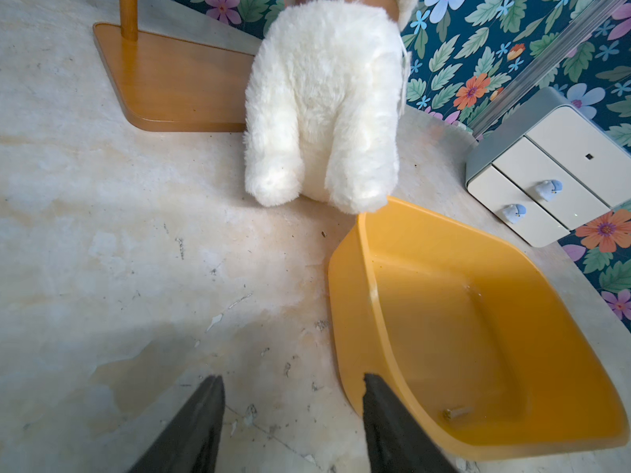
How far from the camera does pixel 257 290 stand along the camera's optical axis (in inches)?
7.55

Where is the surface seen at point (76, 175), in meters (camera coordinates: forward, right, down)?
(0.169, -0.163, -0.039)

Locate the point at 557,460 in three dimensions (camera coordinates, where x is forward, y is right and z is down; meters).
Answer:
(0.251, 0.217, 0.188)

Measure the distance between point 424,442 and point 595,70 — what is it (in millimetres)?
878

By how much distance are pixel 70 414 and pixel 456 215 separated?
472 mm

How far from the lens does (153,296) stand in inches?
6.12

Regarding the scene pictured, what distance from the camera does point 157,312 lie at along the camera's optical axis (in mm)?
152

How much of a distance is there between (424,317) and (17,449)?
0.28 m

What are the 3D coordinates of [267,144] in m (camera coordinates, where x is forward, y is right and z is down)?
(0.189, -0.035, -0.062)

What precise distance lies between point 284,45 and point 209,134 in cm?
11.6

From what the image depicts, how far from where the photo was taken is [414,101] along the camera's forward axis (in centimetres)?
67.1

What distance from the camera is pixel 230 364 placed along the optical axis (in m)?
0.16

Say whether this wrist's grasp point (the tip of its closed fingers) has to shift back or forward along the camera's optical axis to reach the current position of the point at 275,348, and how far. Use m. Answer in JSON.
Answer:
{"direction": "forward", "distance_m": 0.081}

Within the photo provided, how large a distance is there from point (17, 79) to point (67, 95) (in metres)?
0.03

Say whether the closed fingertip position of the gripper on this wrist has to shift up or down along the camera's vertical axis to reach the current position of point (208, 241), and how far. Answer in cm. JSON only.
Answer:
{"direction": "up", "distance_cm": 4.7}

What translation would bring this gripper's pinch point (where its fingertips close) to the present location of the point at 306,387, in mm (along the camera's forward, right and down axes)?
(78, 0, 42)

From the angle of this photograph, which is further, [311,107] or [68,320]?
[311,107]

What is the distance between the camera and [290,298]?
20.2cm

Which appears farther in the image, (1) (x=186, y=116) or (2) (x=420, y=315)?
(2) (x=420, y=315)

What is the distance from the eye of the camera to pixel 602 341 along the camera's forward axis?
0.43 metres

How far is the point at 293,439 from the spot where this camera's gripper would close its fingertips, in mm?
85

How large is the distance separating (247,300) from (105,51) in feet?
0.83

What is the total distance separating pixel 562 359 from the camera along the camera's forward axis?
0.837ft

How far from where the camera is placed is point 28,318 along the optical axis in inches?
4.78

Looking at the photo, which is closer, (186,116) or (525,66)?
(186,116)

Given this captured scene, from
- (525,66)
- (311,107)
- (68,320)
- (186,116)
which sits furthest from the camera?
(525,66)

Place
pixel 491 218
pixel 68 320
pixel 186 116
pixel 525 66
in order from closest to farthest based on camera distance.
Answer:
1. pixel 68 320
2. pixel 186 116
3. pixel 491 218
4. pixel 525 66
